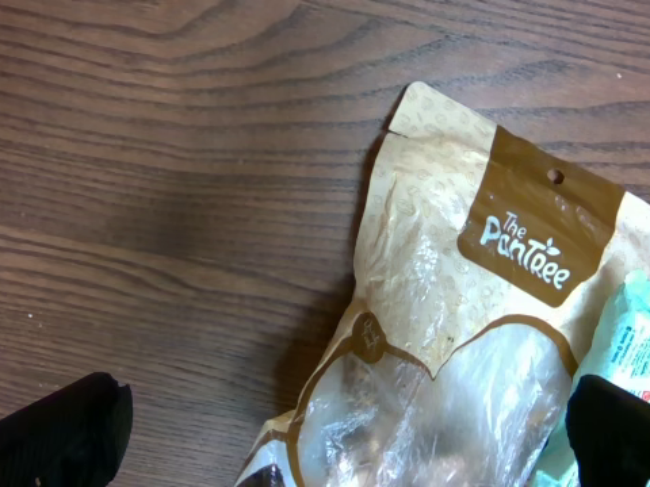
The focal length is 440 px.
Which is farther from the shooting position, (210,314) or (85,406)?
(210,314)

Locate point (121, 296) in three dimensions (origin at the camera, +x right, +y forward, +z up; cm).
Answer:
(-10.0, 21.6, -2.6)

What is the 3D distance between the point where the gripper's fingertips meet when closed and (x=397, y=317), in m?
0.085

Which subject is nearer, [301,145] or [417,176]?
[417,176]

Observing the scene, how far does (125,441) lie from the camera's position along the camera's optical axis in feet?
0.322

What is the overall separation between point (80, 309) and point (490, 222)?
197 millimetres

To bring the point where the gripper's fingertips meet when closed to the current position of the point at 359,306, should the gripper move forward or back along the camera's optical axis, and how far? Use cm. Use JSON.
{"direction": "forward", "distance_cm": 9.1}

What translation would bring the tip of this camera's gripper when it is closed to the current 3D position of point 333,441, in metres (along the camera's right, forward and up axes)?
(0.003, 0.094, -0.052)

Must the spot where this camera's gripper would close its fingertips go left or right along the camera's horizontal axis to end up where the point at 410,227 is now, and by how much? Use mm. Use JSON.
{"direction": "right", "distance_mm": 33}

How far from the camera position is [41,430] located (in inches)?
2.78

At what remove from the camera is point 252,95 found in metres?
0.197

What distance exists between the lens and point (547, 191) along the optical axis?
18.6cm

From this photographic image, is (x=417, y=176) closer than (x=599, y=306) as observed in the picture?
Yes

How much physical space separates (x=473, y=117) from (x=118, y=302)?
18.9 centimetres

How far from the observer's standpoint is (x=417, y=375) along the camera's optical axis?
0.176m

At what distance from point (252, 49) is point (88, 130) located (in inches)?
3.29

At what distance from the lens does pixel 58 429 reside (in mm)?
74

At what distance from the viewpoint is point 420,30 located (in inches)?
7.52

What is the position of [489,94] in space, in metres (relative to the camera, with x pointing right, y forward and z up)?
(0.074, 0.195, 0.067)

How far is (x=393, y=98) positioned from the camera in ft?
0.644

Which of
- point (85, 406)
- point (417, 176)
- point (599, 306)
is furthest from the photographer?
point (599, 306)

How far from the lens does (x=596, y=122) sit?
7.72 inches

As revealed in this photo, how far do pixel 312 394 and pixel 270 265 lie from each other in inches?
2.45

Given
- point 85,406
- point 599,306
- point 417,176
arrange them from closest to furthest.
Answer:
1. point 85,406
2. point 417,176
3. point 599,306

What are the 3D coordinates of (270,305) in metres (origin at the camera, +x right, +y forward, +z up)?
(-0.027, 0.215, -0.030)

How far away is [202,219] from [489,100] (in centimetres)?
14.2
